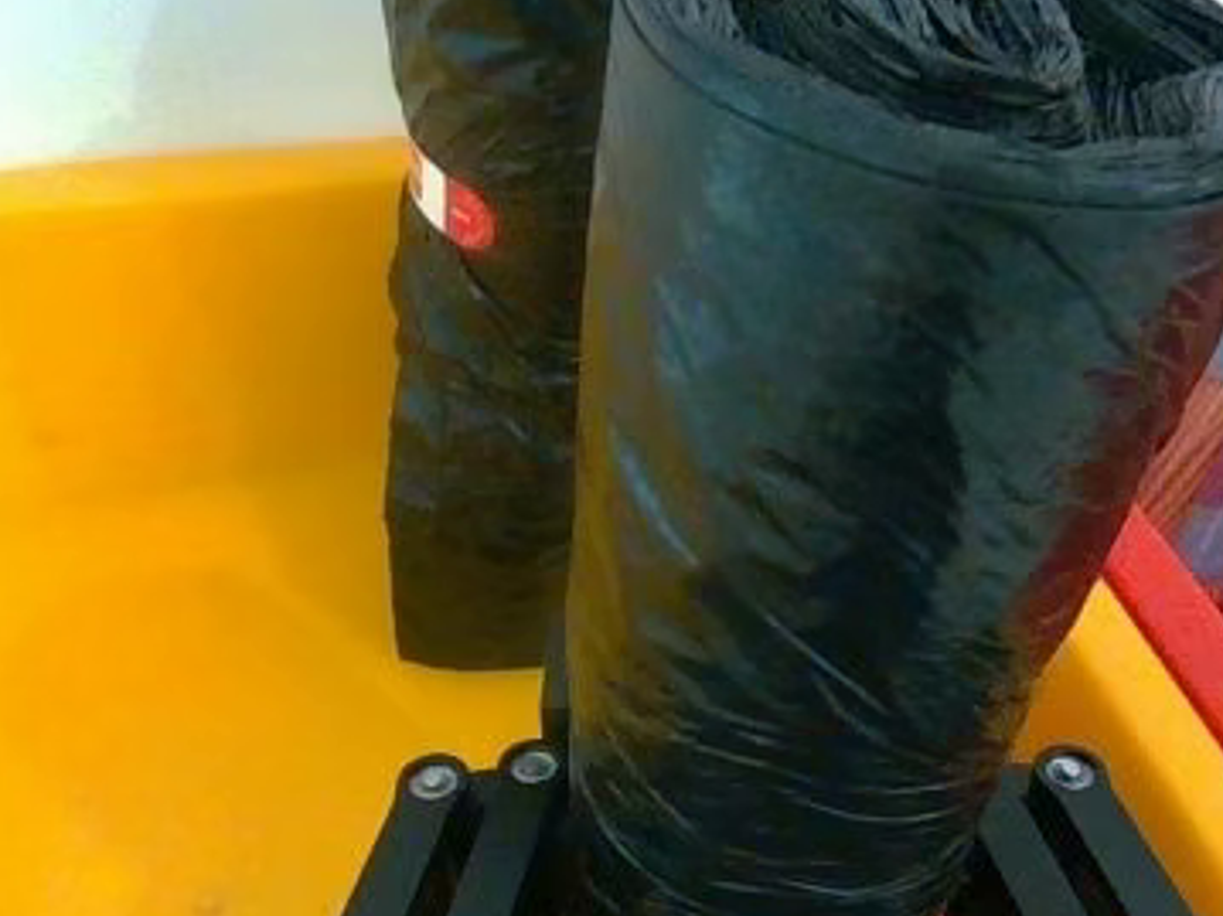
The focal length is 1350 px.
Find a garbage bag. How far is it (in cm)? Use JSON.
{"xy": [948, 168], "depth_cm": 7.3}
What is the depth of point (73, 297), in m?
0.25
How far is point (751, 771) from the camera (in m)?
0.11
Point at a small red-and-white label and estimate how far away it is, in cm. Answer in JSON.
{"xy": [447, 202], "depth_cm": 19.4}
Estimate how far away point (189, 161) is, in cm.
24.9
